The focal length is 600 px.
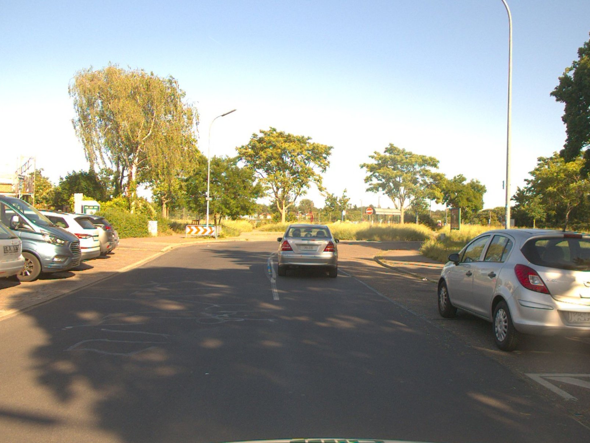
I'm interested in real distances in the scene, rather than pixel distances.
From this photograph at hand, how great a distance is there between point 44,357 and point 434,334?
16.4ft

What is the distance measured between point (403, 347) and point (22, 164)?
31842 millimetres

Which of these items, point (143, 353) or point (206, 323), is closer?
point (143, 353)

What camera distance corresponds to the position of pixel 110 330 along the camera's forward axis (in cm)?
842

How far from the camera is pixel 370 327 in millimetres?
8802

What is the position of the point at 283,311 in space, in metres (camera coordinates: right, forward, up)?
(-0.20, 10.13, -1.46)

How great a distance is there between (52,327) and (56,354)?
183 centimetres

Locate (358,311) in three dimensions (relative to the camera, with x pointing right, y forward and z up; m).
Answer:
(1.10, 10.40, -1.50)

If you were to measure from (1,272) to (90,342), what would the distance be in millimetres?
5789

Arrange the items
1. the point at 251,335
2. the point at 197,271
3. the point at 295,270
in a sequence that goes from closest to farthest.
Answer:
the point at 251,335, the point at 295,270, the point at 197,271

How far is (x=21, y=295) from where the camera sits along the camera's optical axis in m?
12.1

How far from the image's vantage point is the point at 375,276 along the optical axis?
1723cm

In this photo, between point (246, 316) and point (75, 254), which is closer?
point (246, 316)

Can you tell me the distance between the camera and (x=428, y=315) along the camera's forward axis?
9.93 metres

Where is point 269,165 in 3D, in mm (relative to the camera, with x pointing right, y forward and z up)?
(-3160, 73496, 6598)

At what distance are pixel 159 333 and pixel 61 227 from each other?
8.70 metres

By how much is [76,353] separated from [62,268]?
8381mm

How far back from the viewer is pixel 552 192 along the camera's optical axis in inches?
3105

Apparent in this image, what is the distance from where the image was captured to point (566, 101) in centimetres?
3212

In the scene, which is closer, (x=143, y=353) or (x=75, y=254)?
(x=143, y=353)

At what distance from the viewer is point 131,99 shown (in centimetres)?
4788

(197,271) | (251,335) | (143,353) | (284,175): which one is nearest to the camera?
(143,353)

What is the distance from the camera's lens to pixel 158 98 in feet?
135
